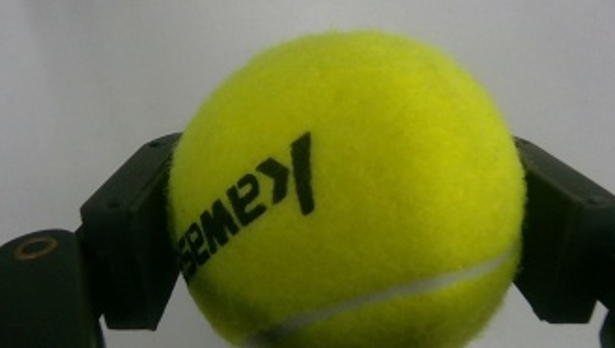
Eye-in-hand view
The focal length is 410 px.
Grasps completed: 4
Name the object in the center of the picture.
A tennis ball
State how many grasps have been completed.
4 grasps
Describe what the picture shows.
A yellow-green tennis ball with black lettering sits between two dark gripper fingers against a plain grey background.
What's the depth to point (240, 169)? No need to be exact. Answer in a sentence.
The depth is 66 mm.
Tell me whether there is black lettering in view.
Yes, there is black lettering in view.
